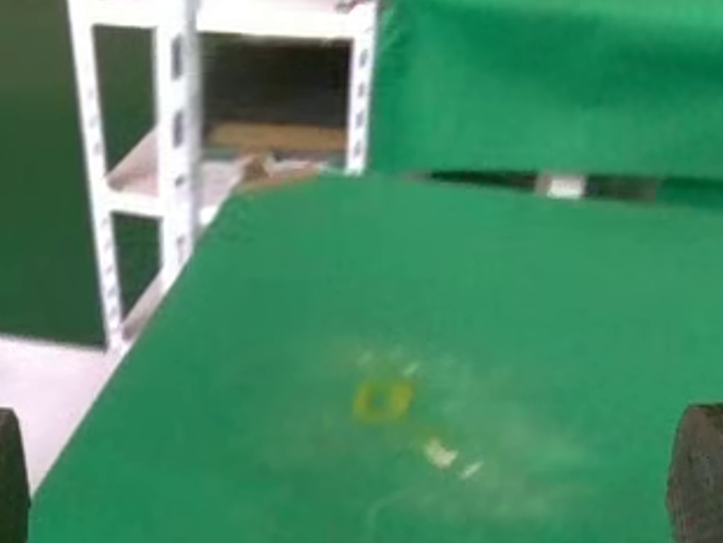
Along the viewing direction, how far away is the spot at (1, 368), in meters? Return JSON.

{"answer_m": 0.769}

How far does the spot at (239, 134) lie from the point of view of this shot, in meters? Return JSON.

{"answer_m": 1.786}

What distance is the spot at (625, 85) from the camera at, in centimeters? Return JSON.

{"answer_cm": 136.0}

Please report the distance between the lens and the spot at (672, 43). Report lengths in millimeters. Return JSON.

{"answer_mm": 1322}

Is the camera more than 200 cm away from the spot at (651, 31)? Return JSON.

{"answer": false}

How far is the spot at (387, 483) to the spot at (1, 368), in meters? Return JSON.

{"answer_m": 0.375}

